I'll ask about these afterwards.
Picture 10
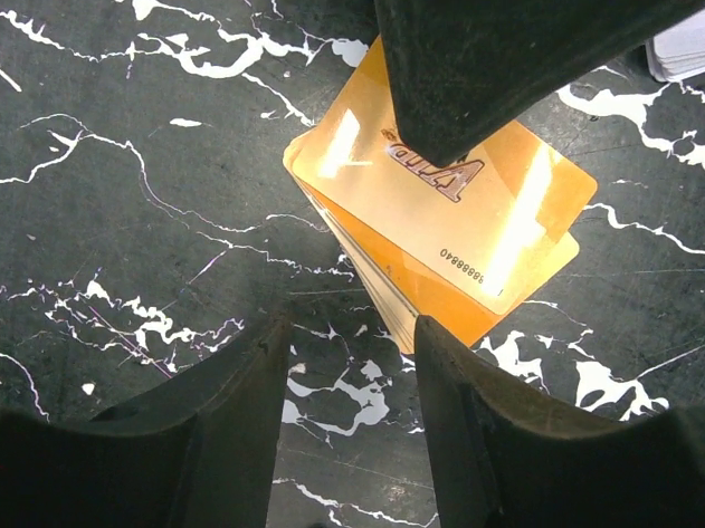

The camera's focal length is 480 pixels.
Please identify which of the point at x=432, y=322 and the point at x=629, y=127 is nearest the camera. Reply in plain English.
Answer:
Of the point at x=432, y=322 and the point at x=629, y=127, the lower depth value goes to the point at x=432, y=322.
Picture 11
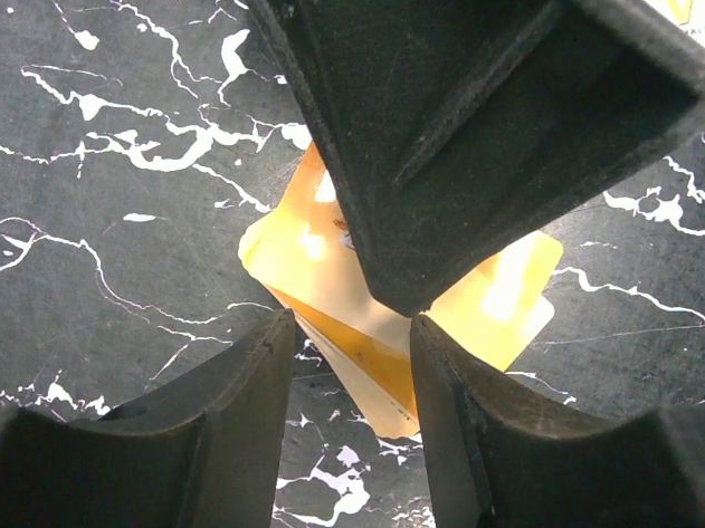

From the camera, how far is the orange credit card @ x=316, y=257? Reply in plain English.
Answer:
From the lens, the orange credit card @ x=316, y=257 is about 15.1 centimeters away.
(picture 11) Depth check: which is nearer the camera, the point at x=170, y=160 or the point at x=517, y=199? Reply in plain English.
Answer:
Between the point at x=170, y=160 and the point at x=517, y=199, the one more in the foreground is the point at x=517, y=199.
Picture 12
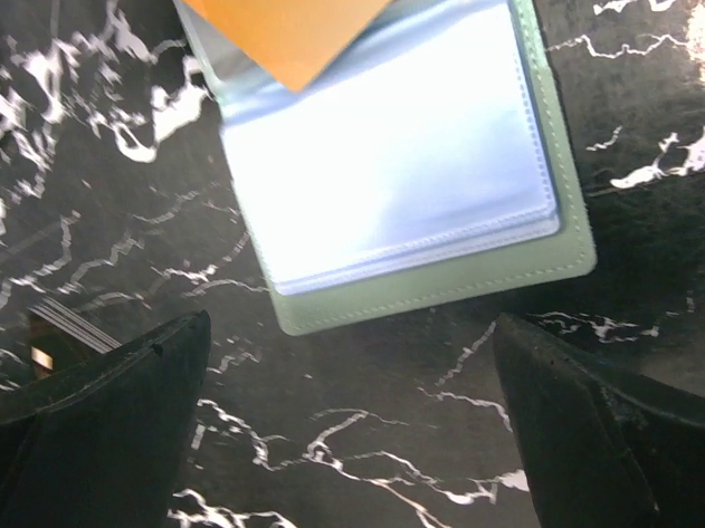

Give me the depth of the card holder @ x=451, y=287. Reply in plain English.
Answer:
The depth at the card holder @ x=451, y=287 is 15.7 centimeters.
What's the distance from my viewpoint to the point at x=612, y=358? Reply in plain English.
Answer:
The photo places the point at x=612, y=358 at a depth of 14.3 centimeters.
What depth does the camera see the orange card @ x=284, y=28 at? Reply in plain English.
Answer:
The orange card @ x=284, y=28 lies at roughly 12.9 centimeters from the camera.
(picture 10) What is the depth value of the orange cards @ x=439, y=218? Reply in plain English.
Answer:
The distance from the camera to the orange cards @ x=439, y=218 is 15.6 centimeters.
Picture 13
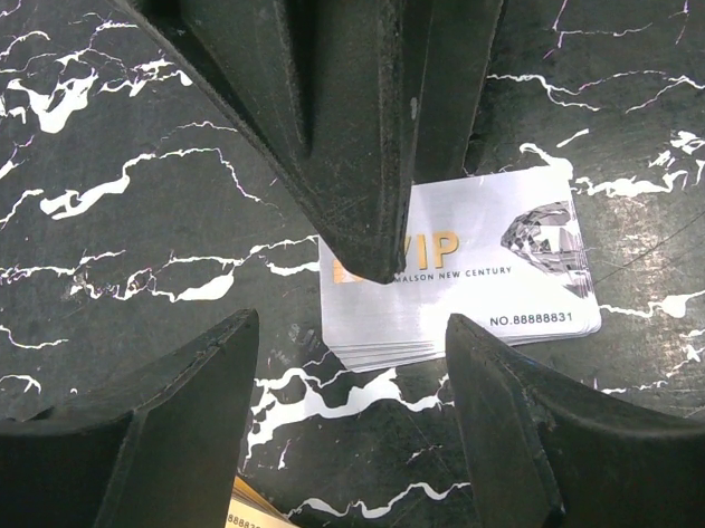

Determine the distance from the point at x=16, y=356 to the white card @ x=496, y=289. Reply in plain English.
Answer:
The white card @ x=496, y=289 lies at a distance from the point at x=16, y=356 of about 21.8 centimeters.
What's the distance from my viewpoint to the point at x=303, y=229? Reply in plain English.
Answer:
By my estimate, the point at x=303, y=229 is 19.0 centimeters from the camera.
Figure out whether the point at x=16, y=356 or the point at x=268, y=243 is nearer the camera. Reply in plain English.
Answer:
Between the point at x=268, y=243 and the point at x=16, y=356, the one that comes first in depth is the point at x=268, y=243.
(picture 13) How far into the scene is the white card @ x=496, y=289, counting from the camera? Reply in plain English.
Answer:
The depth of the white card @ x=496, y=289 is 15.7 centimeters.
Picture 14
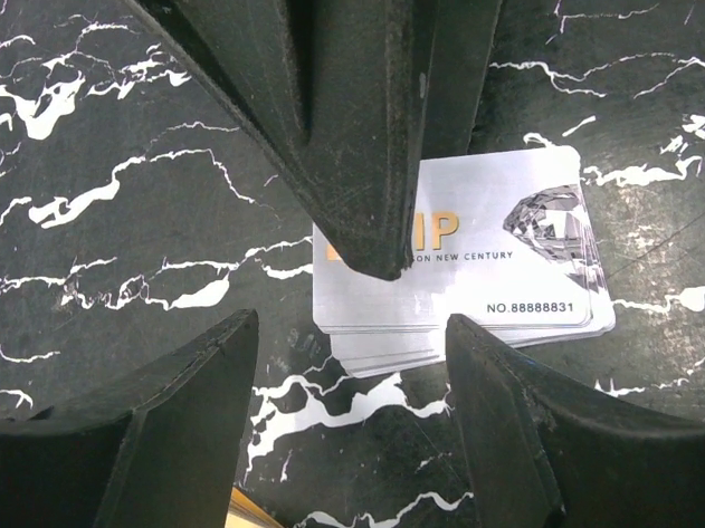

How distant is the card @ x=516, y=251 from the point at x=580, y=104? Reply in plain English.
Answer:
Taking depth into account, the point at x=580, y=104 and the card @ x=516, y=251 are 5.5 centimeters apart.
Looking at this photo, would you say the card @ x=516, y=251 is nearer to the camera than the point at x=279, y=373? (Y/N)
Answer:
Y
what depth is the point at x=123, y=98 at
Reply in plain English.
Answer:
The point at x=123, y=98 lies at roughly 21.9 centimeters from the camera.
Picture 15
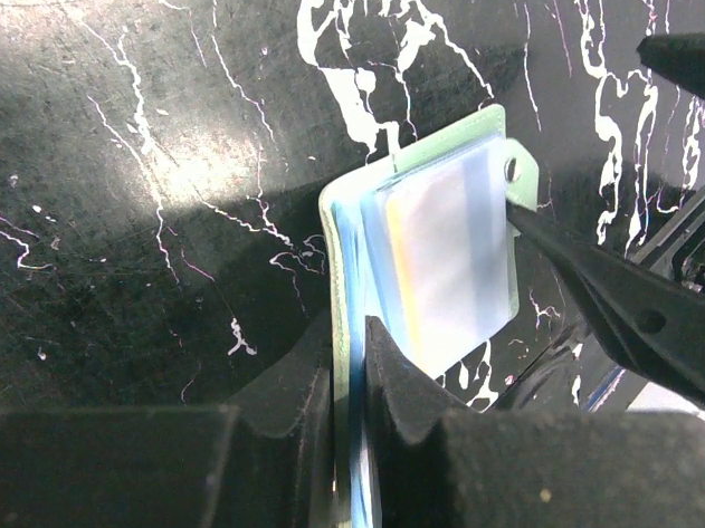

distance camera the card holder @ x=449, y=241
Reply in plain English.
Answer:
The distance from the camera to the card holder @ x=449, y=241 is 17.5 centimeters.
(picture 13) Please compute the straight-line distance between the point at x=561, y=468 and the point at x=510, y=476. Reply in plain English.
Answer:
The point at x=510, y=476 lies at a distance from the point at x=561, y=468 of about 2.4 centimeters.
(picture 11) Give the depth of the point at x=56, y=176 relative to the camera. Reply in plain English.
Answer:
The point at x=56, y=176 is at a depth of 16.0 centimeters.
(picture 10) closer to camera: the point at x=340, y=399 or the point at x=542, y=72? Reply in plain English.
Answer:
Between the point at x=542, y=72 and the point at x=340, y=399, the nearer to the camera turns out to be the point at x=542, y=72.
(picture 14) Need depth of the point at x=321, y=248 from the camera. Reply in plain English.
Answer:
The range from the camera to the point at x=321, y=248 is 17.0 centimeters.
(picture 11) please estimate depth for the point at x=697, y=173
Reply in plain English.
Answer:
From where the picture was taken, the point at x=697, y=173 is about 15.9 centimeters away.
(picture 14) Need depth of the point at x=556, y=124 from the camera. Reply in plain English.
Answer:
By my estimate, the point at x=556, y=124 is 16.0 centimeters from the camera.
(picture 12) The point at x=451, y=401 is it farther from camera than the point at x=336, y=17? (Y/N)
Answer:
Y
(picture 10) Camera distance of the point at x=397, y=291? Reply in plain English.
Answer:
Relative to the camera, the point at x=397, y=291 sits at a depth of 16.2 centimeters.
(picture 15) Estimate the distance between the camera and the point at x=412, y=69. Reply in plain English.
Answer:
The camera sees the point at x=412, y=69 at a depth of 16.5 centimeters.
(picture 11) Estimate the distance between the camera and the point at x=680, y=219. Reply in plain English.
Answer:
The point at x=680, y=219 sits 16.0 centimeters from the camera.
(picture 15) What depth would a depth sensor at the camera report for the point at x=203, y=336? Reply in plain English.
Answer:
Relative to the camera, the point at x=203, y=336 sits at a depth of 14.7 centimeters.
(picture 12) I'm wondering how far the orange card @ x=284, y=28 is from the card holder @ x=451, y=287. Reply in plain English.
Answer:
The segment joining the card holder @ x=451, y=287 and the orange card @ x=284, y=28 has a length of 9.1 centimeters.
